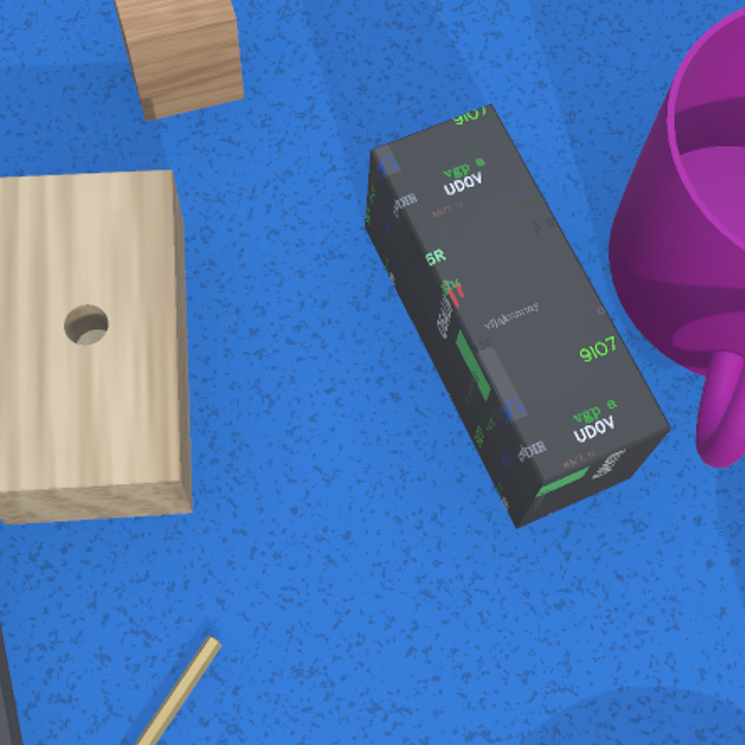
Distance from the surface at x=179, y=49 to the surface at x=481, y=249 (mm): 115 mm
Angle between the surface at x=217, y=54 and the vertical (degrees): 0 degrees
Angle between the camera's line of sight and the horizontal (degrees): 69 degrees
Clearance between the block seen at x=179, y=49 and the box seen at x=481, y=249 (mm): 61 mm
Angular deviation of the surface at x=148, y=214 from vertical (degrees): 90 degrees
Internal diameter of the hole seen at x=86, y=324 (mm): 12 mm
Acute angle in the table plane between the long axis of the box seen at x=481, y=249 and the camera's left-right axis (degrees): 65 degrees
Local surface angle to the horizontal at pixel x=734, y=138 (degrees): 86 degrees
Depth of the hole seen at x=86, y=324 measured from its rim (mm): 18 mm
